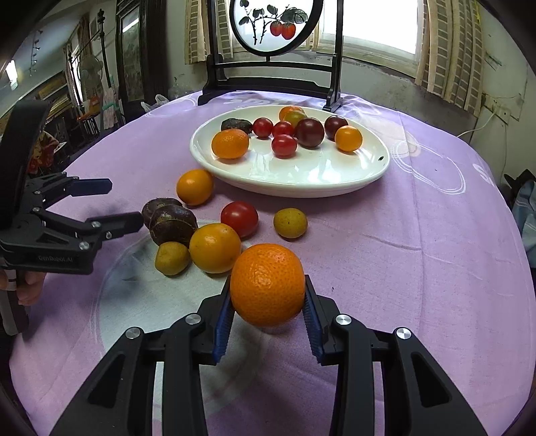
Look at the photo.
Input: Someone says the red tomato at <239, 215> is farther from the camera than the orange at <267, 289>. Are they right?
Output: Yes.
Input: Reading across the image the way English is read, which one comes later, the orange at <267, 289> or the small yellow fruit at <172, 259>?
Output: The orange.
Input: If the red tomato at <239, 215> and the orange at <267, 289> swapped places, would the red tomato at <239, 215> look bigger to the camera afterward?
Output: Yes.
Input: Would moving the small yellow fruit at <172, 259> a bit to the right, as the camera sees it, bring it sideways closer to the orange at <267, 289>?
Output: Yes.
